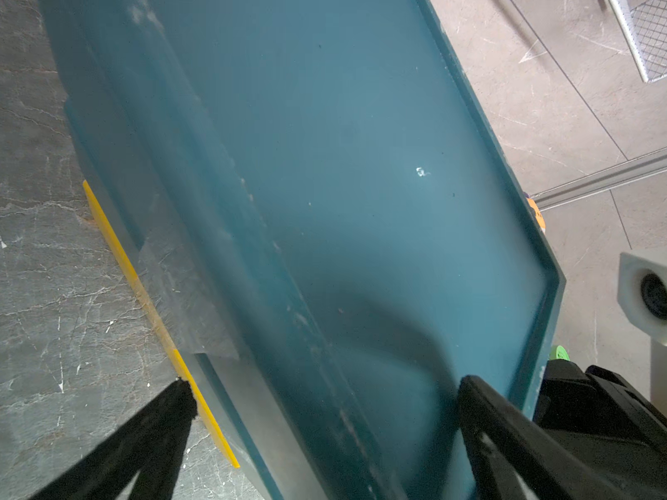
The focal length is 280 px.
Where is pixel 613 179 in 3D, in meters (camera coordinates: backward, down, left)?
(-0.661, -0.154, -0.647)

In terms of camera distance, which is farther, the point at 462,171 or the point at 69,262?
the point at 69,262

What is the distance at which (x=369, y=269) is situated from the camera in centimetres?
8.9

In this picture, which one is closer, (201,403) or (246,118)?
(246,118)

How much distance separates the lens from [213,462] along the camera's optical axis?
23.9 cm

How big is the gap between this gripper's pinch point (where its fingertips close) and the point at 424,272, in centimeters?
5.5

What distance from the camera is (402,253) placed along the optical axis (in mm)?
102

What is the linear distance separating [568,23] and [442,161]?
425 millimetres

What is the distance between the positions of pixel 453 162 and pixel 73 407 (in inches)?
11.51

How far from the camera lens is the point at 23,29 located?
22.6cm

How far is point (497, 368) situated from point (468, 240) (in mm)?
53

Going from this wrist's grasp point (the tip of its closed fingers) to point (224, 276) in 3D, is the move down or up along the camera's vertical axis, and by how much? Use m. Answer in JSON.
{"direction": "up", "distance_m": 0.041}

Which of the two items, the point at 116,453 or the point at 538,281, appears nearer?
the point at 116,453

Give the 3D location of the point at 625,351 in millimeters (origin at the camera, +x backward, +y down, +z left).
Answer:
(-625, 202, -622)

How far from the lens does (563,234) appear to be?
2.402ft

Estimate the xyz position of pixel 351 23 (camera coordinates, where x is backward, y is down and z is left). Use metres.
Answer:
(-0.115, -0.090, -0.008)

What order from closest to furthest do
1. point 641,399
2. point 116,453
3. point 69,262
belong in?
1. point 116,453
2. point 641,399
3. point 69,262

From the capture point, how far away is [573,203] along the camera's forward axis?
0.725m

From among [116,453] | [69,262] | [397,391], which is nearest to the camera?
[116,453]

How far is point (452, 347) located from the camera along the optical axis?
109 mm

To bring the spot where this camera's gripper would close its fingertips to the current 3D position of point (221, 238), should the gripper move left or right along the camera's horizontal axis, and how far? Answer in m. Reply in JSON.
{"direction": "left", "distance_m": 0.022}

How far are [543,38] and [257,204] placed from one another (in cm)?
51.9

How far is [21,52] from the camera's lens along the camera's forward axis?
0.222 meters

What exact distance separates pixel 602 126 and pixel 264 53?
0.728 metres

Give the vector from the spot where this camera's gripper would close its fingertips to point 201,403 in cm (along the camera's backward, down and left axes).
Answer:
(-12.2, 6.5, 10.0)

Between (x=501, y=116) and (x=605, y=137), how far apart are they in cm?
24.2

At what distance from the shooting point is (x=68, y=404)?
0.196m
